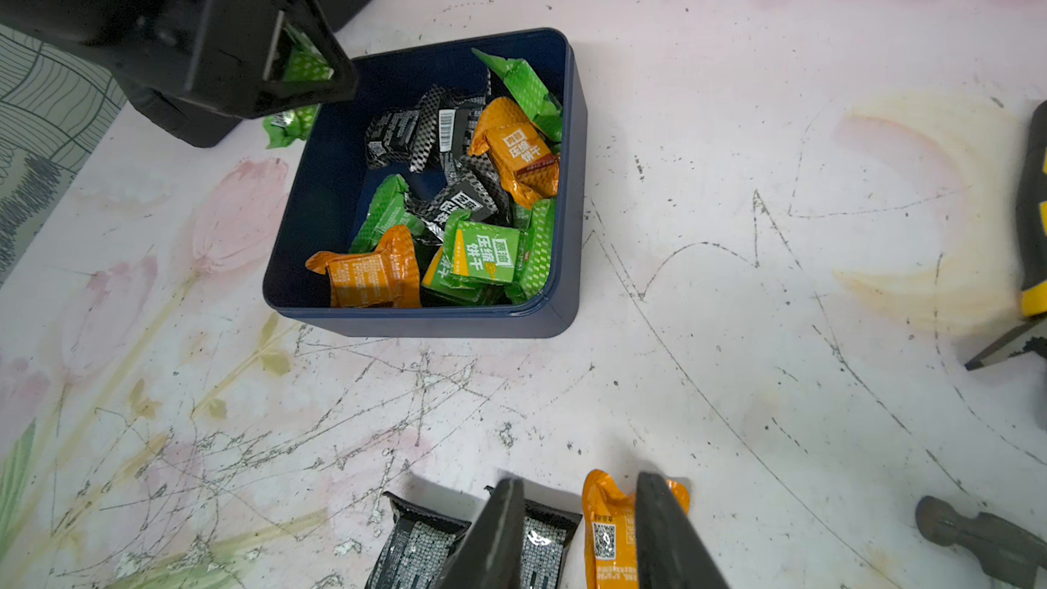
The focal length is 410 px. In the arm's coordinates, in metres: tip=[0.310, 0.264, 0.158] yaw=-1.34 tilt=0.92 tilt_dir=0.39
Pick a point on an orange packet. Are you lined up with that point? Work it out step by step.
Orange packet: pixel (606, 553)
Where the gripper would land if lowered straight down: (622, 487)
Gap right in the picture ≈ -0.009 m
Gap up in the picture ≈ -0.025 m
Picture right, in the arm's axes = (cos(yaw), sin(yaw)) = (cos(-1.34), sin(-1.34)) = (0.229, -0.973)
Picture up, in the arm's axes = (-sin(yaw), cos(yaw)) = (0.973, 0.229)
Move = gap right × picture right + gap up × picture up = -0.009 × (0.229, -0.973) + (-0.025) × (0.973, 0.229) = (-0.026, 0.003) m
Target = tip + move = (0.310, 0.264) + (-0.026, 0.003) = (0.284, 0.267) m
Length of the move = √((-0.026)² + 0.003²) = 0.026 m
Lined up (within 0.02 m)? 0.026 ≥ 0.02, so no
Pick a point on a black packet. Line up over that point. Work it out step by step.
Black packet: pixel (402, 577)
Where the gripper would land if lowered straight down: (622, 487)
Gap right in the picture ≈ -0.116 m
Gap up in the picture ≈ -0.040 m
Picture right, in the arm's axes = (cos(yaw), sin(yaw)) = (cos(-1.34), sin(-1.34)) = (0.229, -0.973)
Picture up, in the arm's axes = (-sin(yaw), cos(yaw)) = (0.973, 0.229)
Move = gap right × picture right + gap up × picture up = -0.116 × (0.229, -0.973) + (-0.040) × (0.973, 0.229) = (-0.065, 0.104) m
Target = tip + move = (0.310, 0.264) + (-0.065, 0.104) = (0.245, 0.368) m
Length of the move = √((-0.065)² + 0.104²) = 0.123 m
Lined up before the move (within 0.02 m)? 0.123 ≥ 0.02, so no
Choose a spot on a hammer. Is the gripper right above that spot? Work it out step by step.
Hammer: pixel (1004, 546)
Where the gripper would land if lowered straight down: (622, 487)
Gap right in the picture ≈ 0.158 m
Gap up in the picture ≈ -0.019 m
Picture right, in the arm's axes = (cos(yaw), sin(yaw)) = (cos(-1.34), sin(-1.34)) = (0.229, -0.973)
Picture up, in the arm's axes = (-sin(yaw), cos(yaw)) = (0.973, 0.229)
Move = gap right × picture right + gap up × picture up = 0.158 × (0.229, -0.973) + (-0.019) × (0.973, 0.229) = (0.018, -0.158) m
Target = tip + move = (0.310, 0.264) + (0.018, -0.158) = (0.328, 0.106) m
Length of the move = √(0.018² + (-0.158)²) = 0.159 m
Lined up (within 0.02 m)? 0.159 ≥ 0.02, so no
